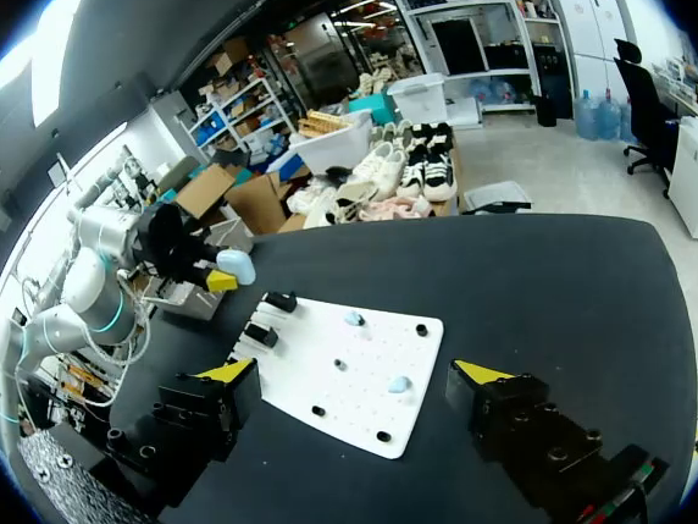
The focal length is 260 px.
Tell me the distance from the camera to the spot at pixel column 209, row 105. 333 cm.
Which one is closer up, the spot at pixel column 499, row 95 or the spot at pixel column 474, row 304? The spot at pixel column 474, row 304.
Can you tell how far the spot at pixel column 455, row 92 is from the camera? 236 cm.
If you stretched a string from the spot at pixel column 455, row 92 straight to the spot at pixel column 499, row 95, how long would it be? 54 cm.
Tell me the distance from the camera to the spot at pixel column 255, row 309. 43 cm.
